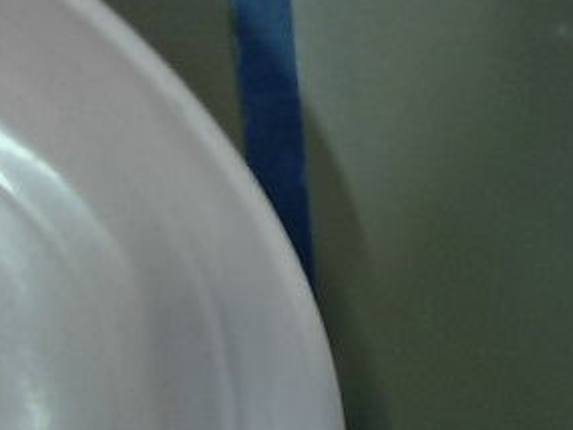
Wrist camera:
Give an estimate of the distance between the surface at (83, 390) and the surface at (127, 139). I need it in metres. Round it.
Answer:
0.05 m.
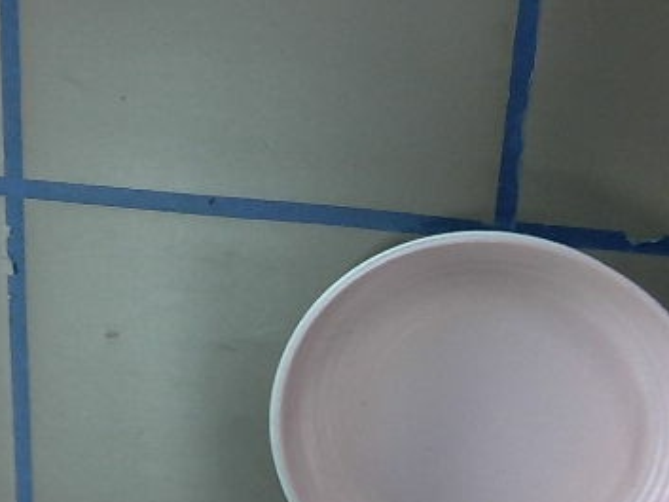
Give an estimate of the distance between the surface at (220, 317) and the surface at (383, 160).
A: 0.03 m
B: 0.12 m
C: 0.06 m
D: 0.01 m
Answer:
B: 0.12 m
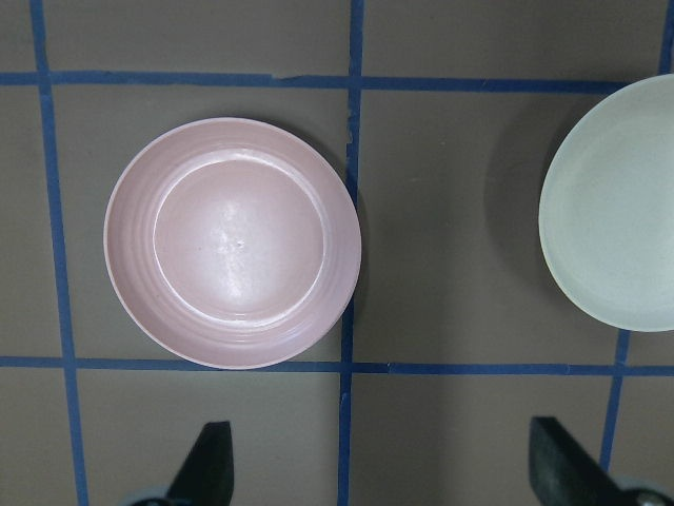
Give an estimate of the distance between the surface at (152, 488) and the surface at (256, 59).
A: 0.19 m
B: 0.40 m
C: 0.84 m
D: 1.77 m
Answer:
B: 0.40 m
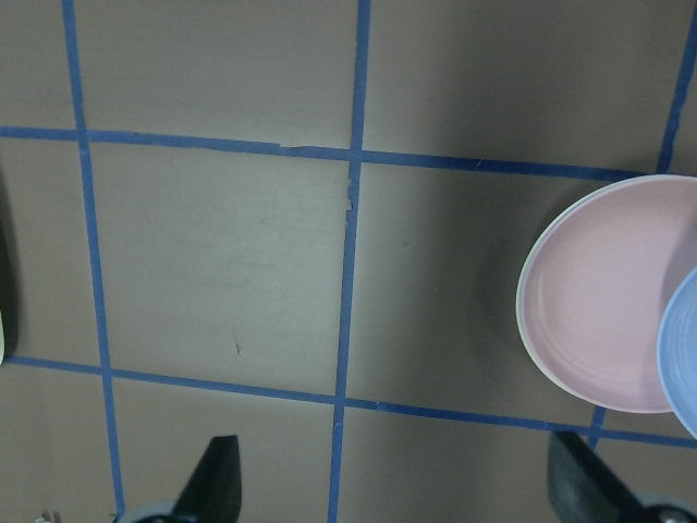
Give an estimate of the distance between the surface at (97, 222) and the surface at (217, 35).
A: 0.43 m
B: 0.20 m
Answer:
B: 0.20 m
